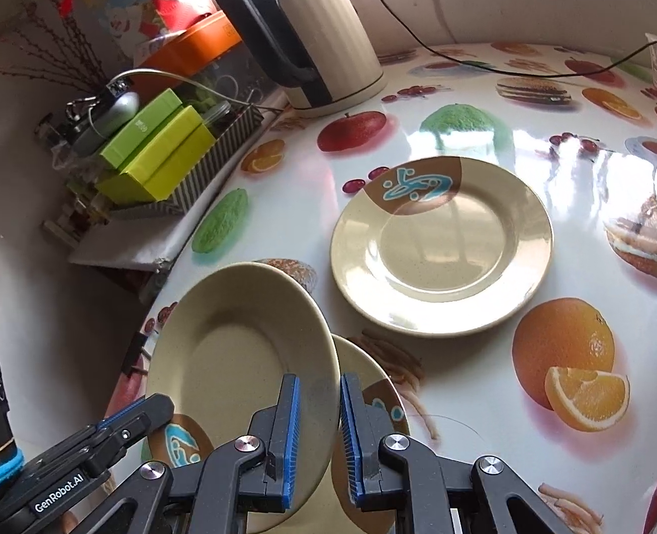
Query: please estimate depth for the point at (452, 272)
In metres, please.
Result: 0.175 m
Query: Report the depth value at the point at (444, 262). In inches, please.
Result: 7.2 in
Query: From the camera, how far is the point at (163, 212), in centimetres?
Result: 41.4 cm
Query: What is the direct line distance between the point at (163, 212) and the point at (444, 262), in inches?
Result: 15.8 in
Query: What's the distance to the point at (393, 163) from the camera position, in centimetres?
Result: 26.0 cm
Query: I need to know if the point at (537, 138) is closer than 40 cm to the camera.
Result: Yes
